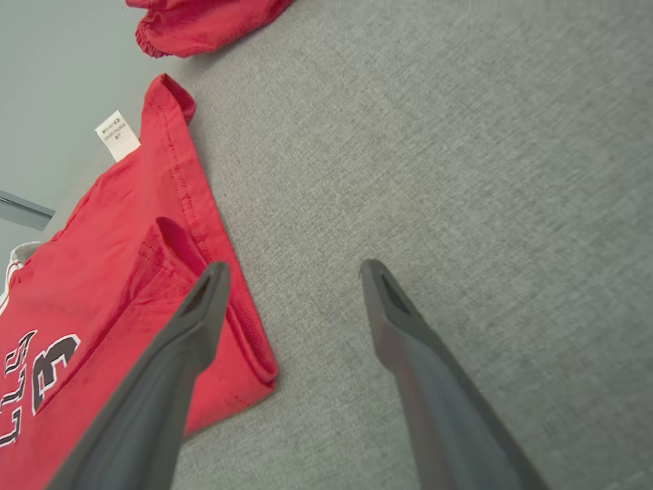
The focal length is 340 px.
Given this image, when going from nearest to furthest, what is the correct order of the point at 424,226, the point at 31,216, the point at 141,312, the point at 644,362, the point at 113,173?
the point at 644,362 < the point at 424,226 < the point at 141,312 < the point at 113,173 < the point at 31,216

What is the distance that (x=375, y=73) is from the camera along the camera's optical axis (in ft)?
0.47

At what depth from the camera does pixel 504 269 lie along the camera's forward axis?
4.11 inches

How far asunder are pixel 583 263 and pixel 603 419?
40 millimetres

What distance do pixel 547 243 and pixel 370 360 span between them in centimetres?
6.3

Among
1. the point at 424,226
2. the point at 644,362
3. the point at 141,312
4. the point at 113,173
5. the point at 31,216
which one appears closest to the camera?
the point at 644,362

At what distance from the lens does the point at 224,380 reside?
13.3cm

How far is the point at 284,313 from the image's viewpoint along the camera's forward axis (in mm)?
136

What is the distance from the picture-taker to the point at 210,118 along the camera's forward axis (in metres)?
0.20

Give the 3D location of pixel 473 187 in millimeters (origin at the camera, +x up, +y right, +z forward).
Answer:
(18, 46, 113)

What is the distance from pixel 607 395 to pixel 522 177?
61 mm

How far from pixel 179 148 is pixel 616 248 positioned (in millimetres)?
191

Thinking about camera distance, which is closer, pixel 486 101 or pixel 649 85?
pixel 649 85

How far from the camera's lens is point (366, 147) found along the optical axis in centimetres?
13.6

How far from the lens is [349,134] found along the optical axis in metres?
0.14

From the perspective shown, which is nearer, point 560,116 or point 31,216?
point 560,116

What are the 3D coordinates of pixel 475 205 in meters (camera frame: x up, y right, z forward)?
(0.012, 0.046, 0.111)

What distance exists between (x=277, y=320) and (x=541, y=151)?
10.6 cm

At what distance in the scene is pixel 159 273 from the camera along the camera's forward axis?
16.3 centimetres

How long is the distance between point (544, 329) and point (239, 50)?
22.2 centimetres

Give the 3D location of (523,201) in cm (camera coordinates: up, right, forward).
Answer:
(1.3, 5.7, 10.5)

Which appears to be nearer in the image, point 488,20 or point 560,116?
point 560,116

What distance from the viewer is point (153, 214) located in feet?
0.60
